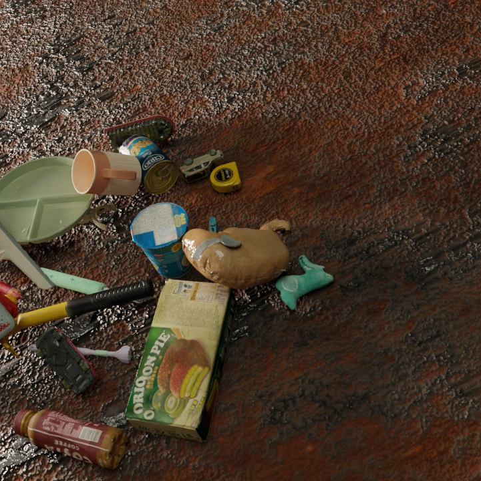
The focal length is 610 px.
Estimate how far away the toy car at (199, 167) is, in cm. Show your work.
Endpoints: (180, 173), (223, 157)
Actual size ≈ 8.9 cm
Size in the image = √((223 - 180)² + (173 - 157)²) = 46 px
Distance from the camera = focal length · actual size / size in the image = 610 · 8.9 / 46 = 118.0 cm
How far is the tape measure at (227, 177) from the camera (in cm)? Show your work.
Endpoints: (210, 182), (239, 174)
Actual size ≈ 5.6 cm
Size in the image = √((239 - 210)² + (182 - 174)²) = 30 px
Distance from the camera = focal length · actual size / size in the image = 610 · 5.6 / 30 = 113.9 cm
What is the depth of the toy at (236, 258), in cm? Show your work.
Endpoints: (182, 241), (291, 228)
Actual size ≈ 17.6 cm
Size in the image = √((291 - 182)² + (241 - 228)²) = 110 px
Distance from the camera = focal length · actual size / size in the image = 610 · 17.6 / 110 = 97.6 cm
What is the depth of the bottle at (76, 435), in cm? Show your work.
Endpoints: (14, 417), (125, 452)
Actual size ≈ 17.3 cm
Size in the image = √((125 - 14)² + (452 - 417)²) = 116 px
Distance from the camera = focal length · actual size / size in the image = 610 · 17.3 / 116 = 91.0 cm
